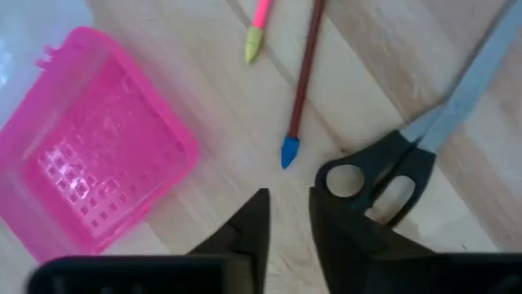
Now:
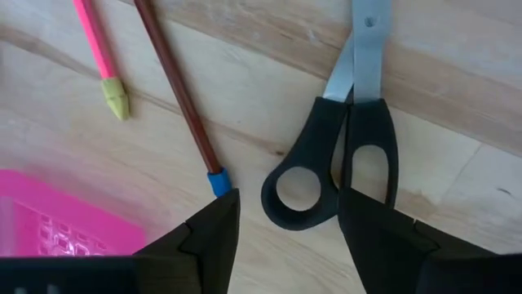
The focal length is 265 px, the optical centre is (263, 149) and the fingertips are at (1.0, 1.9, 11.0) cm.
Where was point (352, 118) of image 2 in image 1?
[409, 156]
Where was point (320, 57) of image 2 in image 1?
[411, 105]
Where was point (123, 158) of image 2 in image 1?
[221, 88]
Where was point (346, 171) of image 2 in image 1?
[381, 187]
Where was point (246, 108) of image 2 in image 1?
[341, 108]
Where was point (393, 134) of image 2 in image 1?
[427, 180]
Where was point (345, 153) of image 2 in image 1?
[388, 175]
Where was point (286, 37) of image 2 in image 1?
[399, 80]
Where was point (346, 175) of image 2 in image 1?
[380, 189]
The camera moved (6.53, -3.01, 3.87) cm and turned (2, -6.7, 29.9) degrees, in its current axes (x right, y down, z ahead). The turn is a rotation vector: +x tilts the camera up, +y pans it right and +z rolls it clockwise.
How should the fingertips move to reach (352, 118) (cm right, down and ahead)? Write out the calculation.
Match in image 1: (409, 156)
Lens distortion: small
Corrected for the turn = (409, 156) rotated by (-2, 6.7, -29.9) degrees = (435, 78)
Disparity in x = 435 − 352 = 83 px
Pixels from centre = 435 − 263 = 172 px
Depth = (focal length × move right − pixels from centre × move ahead) ÷ disparity = (265 × 6.53 − 172 × 3.87) ÷ 83 = (1730.45 − 665.64) ÷ 83 = 1064.81 ÷ 83 = 12.8 cm
Right of the camera = (x − centre x) × depth ÷ focal length = (352 − 263) × 12.8 ÷ 265 = 4.3 cm
Down from the camera = (y − centre y) × depth ÷ focal length = (118 − 149) × 12.8 ÷ 265 = -1.5 cm
From the fingertips = (right, down, depth) − fingertips = (4.3, -1.5, 12.8) − (1.0, 1.9, 11.0) = (3.3, -3.4, 1.8) cm
Would closing now pinch that exact spot? no
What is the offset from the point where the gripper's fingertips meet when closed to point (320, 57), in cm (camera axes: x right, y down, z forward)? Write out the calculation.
Match in image 1: (411, 105)
Lens distortion: small
Corrected for the turn = (411, 105) rotated by (-2, 6.7, -29.9) degrees = (408, 32)
Disparity in x = 408 − 320 = 88 px
Pixels from centre = 408 − 263 = 145 px
Depth = (focal length × move right − pixels from centre × move ahead) ÷ disparity = (265 × 6.53 − 145 × 3.87) ÷ 88 = (1730.45 − 561.15) ÷ 88 = 1169.3 ÷ 88 = 13.3 cm
Right of the camera = (x − centre x) × depth ÷ focal length = (320 − 263) × 13.3 ÷ 265 = 2.9 cm
Down from the camera = (y − centre y) × depth ÷ focal length = (57 − 149) × 13.3 ÷ 265 = -4.6 cm
From the fingertips = (right, down, depth) − fingertips = (2.9, -4.6, 13.3) − (1.0, 1.9, 11.0) = (1.9, -6.5, 2.3) cm
Would closing now pinch that exact spot? no
